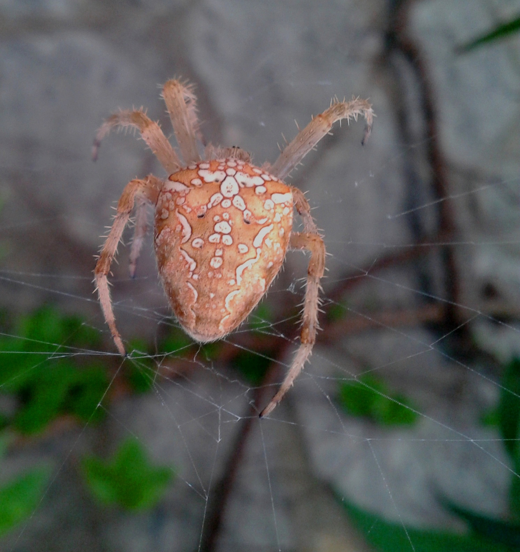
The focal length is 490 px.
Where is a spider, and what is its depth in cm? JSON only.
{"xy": [219, 224], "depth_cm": 3.9}
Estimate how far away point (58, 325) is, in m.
0.056
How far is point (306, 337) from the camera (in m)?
0.043
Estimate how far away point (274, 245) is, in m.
0.040
